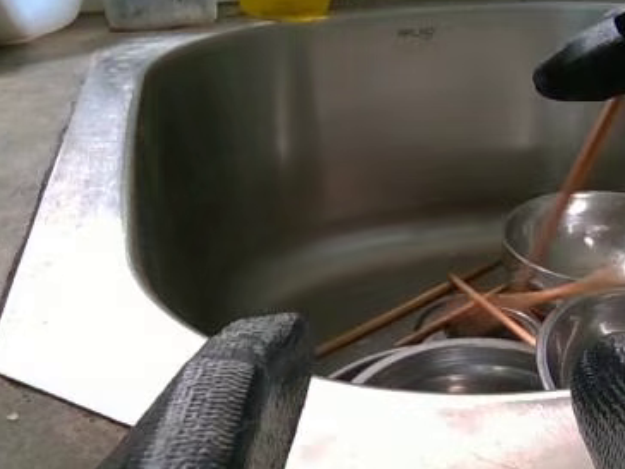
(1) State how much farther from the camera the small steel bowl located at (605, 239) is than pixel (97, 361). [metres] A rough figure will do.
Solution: 0.38
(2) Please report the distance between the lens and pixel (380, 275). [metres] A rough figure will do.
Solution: 0.57
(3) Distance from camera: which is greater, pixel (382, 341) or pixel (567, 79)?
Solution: pixel (382, 341)
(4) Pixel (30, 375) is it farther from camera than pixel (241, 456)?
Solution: Yep.
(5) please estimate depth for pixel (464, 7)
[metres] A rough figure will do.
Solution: 0.55
